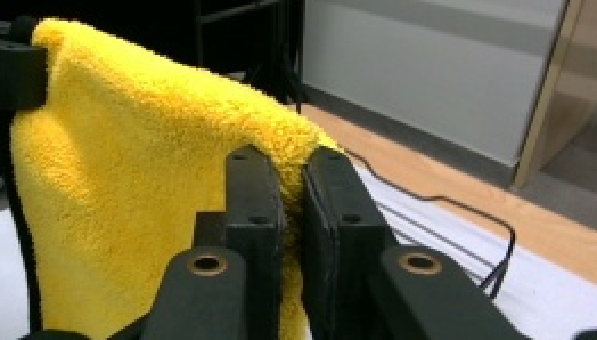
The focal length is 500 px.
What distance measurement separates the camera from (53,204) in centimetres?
16.8

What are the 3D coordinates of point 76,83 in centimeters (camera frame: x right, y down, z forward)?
(-7.5, -2.9, 15.9)

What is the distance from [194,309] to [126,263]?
112 mm

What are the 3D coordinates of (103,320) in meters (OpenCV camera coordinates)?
(-0.070, 0.054, 0.171)

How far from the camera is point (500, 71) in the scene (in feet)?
4.58

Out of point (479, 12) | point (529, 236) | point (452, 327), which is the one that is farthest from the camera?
point (479, 12)

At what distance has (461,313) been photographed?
6.4 centimetres

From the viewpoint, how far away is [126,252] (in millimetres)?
161

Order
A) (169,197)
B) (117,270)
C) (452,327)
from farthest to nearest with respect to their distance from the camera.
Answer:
(117,270) → (169,197) → (452,327)

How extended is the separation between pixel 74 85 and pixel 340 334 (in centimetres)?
12.5

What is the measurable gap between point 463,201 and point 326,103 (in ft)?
4.48

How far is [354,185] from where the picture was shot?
9.2cm

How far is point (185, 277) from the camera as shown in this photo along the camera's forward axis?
0.07 meters

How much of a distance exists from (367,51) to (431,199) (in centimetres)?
121.8

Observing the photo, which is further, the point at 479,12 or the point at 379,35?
the point at 379,35

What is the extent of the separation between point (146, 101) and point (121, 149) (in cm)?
2.9

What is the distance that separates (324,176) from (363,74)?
1.64 meters

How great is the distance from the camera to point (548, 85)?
134.1 cm

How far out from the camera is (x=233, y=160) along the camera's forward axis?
0.339ft

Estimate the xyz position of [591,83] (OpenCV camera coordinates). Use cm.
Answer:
(71.2, -21.5, 130.0)

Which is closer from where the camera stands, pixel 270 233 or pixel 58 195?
pixel 270 233

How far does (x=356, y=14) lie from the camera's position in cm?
162.5

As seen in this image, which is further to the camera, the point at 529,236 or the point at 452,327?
the point at 529,236
